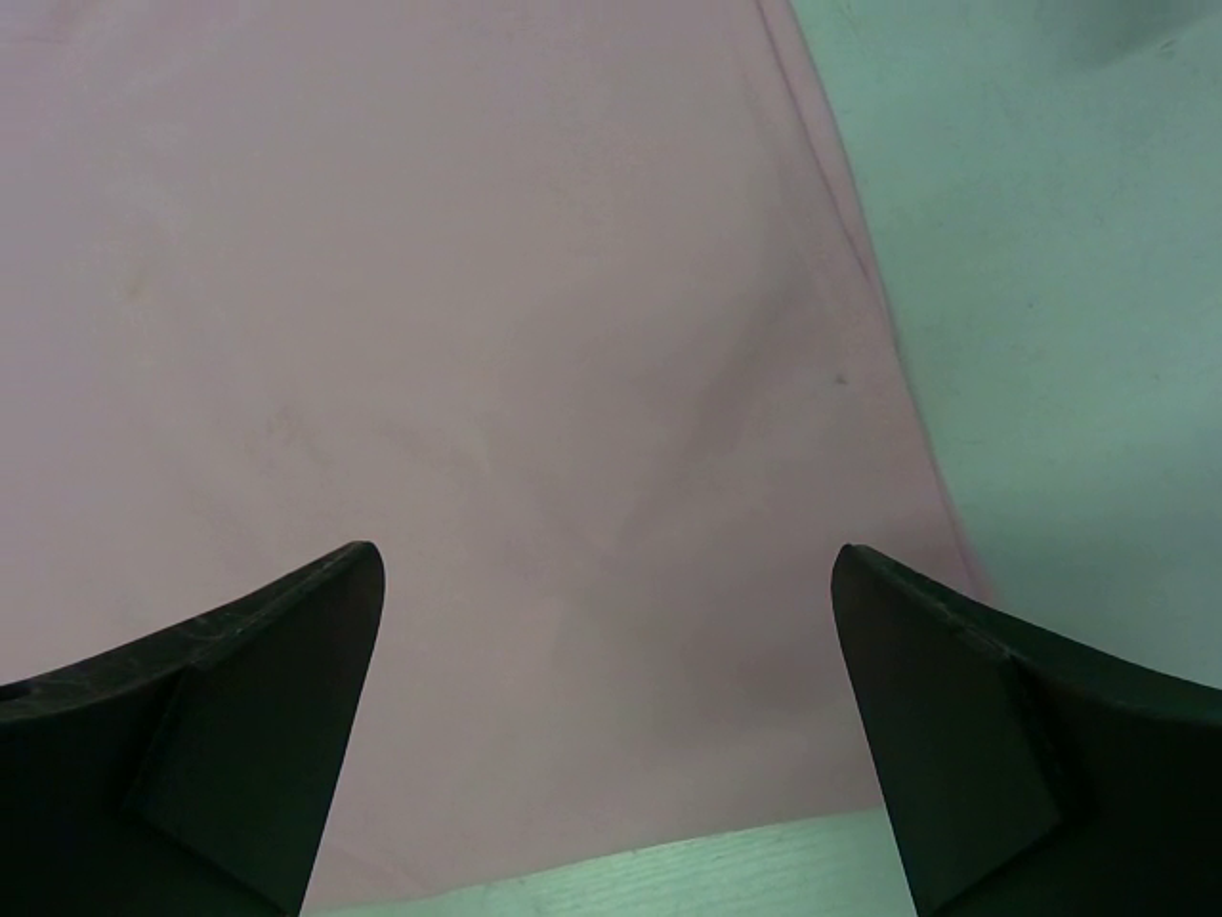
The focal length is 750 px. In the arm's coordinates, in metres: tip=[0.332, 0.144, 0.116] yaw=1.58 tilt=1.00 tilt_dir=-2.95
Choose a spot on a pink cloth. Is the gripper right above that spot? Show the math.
Pink cloth: pixel (485, 287)
Spot straight below the gripper: (689, 544)
Gap right in the picture ~ -0.077 m
Gap up in the picture ~ 0.098 m
Picture right, in the arm's axes = (cos(yaw), sin(yaw)) = (cos(1.58), sin(1.58)) = (-0.009, 1.000)
Picture up, in the arm's axes = (-sin(yaw), cos(yaw)) = (-1.000, -0.009)
Move = gap right * picture right + gap up * picture up = -0.077 * (-0.009, 1.000) + 0.098 * (-1.000, -0.009) = (-0.097, -0.078) m
New position = tip + move = (0.332, 0.144) + (-0.097, -0.078) = (0.235, 0.066) m
Length of the move = sqrt((-0.097)**2 + (-0.078)**2) = 0.124 m
Lined up (within 0.02 m)? 0.124 >= 0.02, so no
